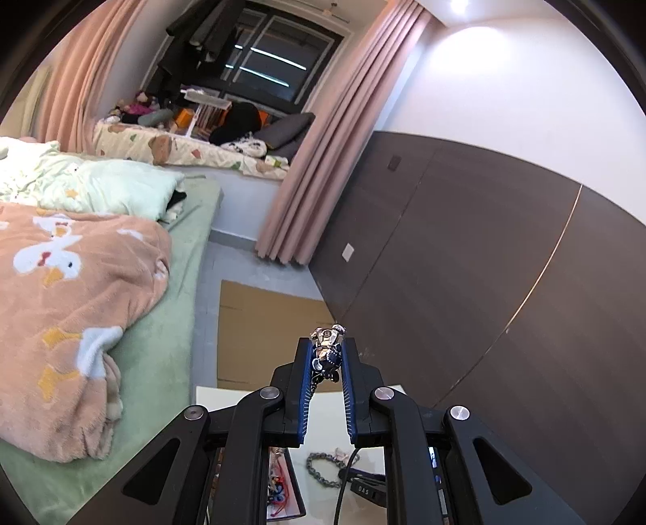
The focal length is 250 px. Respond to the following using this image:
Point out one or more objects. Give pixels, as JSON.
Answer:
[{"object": "thin chain", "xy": [314, 384]}]

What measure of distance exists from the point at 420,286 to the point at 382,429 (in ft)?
3.270

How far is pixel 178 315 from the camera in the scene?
17.12 inches

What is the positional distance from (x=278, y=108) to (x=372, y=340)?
2.265 metres

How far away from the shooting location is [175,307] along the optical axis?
0.444m

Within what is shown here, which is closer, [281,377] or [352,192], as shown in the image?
[281,377]

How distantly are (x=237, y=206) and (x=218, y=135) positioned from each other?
561mm

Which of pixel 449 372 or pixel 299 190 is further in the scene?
pixel 299 190

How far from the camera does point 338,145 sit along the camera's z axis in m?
1.400

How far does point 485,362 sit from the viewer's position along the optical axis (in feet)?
2.143

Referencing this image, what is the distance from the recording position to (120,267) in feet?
1.142

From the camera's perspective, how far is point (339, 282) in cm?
152.4

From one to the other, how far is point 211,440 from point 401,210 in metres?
1.252

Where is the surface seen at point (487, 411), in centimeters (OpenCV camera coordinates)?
(52.1, 41.7, 58.7)

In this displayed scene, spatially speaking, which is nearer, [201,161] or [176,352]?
[176,352]

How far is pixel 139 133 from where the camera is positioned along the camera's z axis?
1.052 meters

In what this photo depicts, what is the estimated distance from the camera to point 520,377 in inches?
20.81

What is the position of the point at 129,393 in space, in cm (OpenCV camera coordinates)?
(-27.9, 16.1, 24.6)
